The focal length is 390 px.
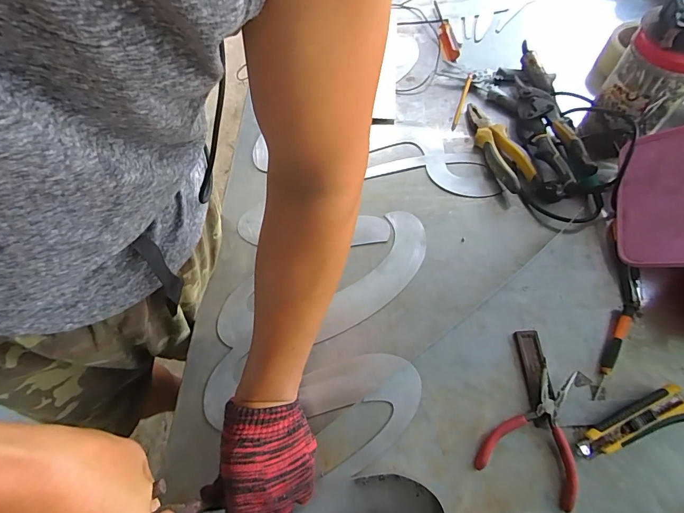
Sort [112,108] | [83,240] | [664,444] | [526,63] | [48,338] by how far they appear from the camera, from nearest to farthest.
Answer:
1. [112,108]
2. [83,240]
3. [48,338]
4. [664,444]
5. [526,63]

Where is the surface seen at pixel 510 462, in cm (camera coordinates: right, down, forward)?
(19.4, 23.6, 44.2)

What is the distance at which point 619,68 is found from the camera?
0.554 m

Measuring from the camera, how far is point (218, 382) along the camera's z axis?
0.495 meters

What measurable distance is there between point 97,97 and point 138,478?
22.2cm

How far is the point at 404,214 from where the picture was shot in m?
0.585

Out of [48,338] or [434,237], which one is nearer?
[48,338]

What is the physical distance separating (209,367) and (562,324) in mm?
464

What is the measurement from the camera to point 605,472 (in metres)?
0.434

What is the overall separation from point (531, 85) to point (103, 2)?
26.34 inches

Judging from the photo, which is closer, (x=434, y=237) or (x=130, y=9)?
(x=130, y=9)

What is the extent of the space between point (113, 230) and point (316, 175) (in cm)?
16.8

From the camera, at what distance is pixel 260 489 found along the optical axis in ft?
1.166

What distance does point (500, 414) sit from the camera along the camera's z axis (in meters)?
0.457

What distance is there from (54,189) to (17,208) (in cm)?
2.2

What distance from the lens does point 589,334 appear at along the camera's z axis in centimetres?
49.9

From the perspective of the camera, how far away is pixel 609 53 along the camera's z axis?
2.191ft

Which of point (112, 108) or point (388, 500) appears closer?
point (112, 108)

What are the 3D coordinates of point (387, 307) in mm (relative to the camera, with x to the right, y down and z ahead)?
(63, 70, 530)

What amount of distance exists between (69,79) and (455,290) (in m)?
0.466

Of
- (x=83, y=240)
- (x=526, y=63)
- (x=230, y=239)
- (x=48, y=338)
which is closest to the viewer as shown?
(x=83, y=240)

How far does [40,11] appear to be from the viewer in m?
0.149

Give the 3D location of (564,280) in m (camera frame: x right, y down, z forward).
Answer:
(0.307, 0.033, 0.530)
